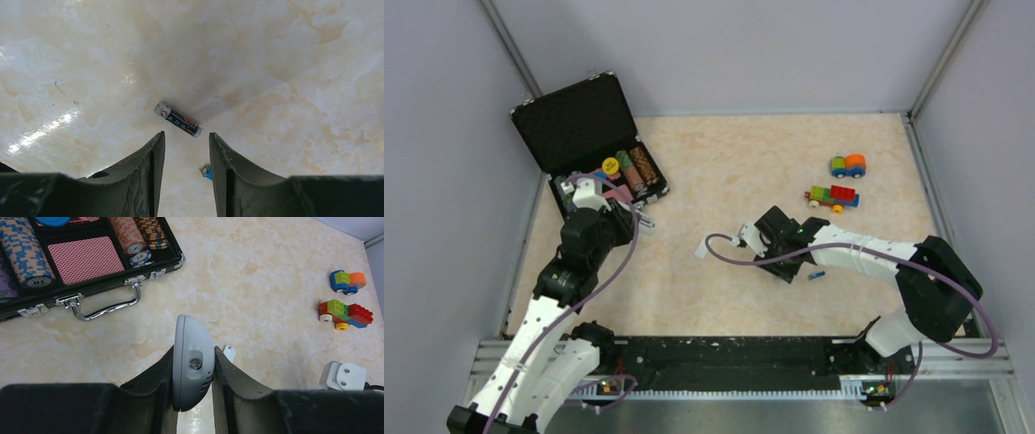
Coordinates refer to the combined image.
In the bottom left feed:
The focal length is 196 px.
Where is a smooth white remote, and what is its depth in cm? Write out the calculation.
Location: (190, 334)
Endpoints: (173, 362), (214, 364)
Span in pixels = √((214 - 173)² + (364 - 362)²) = 41 px
Actual span ≈ 1.8 cm
Depth = focal length · actual span / span in pixels = 196 · 1.8 / 41 = 8.6 cm
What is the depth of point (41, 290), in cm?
26.5
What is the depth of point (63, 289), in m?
0.257
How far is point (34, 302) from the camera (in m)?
0.244
